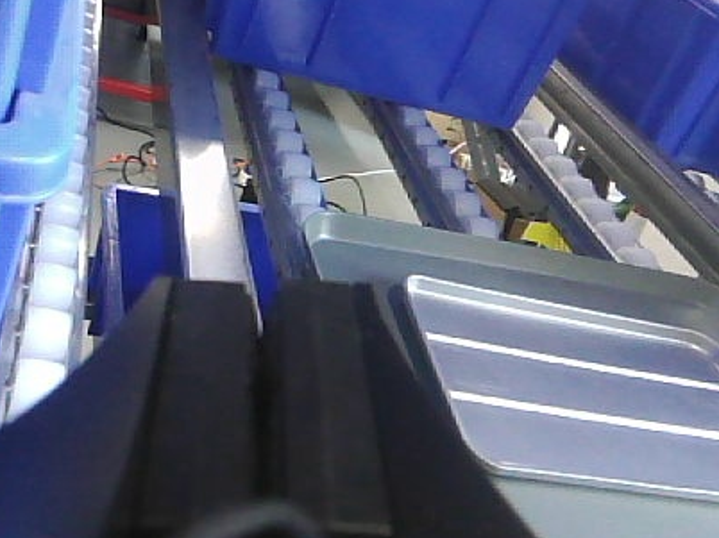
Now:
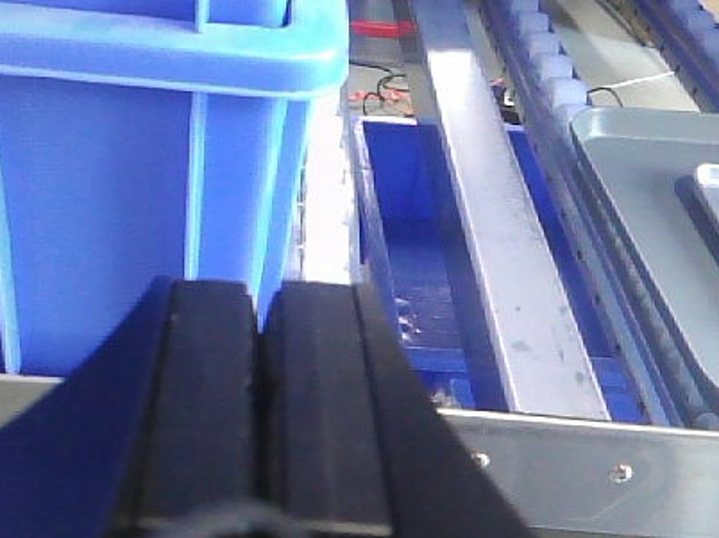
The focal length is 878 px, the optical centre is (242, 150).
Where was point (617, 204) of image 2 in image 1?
hidden
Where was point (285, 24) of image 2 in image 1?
[7, 119]
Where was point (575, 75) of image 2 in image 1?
[313, 175]
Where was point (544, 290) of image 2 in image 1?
hidden
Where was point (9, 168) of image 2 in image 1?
out of view
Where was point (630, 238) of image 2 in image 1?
hidden
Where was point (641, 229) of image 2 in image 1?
hidden
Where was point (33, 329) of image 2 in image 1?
out of view
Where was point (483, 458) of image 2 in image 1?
out of view
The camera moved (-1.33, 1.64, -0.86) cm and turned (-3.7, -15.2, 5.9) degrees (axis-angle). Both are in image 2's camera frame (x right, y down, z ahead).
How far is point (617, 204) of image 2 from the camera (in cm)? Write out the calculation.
Same point in image 1: hidden, so can't triangulate
Depth by eye ≈ 47.4 cm
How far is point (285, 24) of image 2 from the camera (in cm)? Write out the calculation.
Same point in image 1: (7, 119)
Lens distortion: small
With the camera's turn undone = (7, 119) rotated by (3.7, 15.2, -5.9) degrees = (240, 76)
Parallax in y = 76 − 24 = 52 px
Pixels from centre = 76 − 150 = -74 px
Depth = (focal length × move down − pixels from centre × move ahead) / parallax = (878 × 1.64 − (-74) × (-0.86)) / 52 = (1439.92 − 63.64) / 52 = 1376.28 / 52 = 26.5 cm
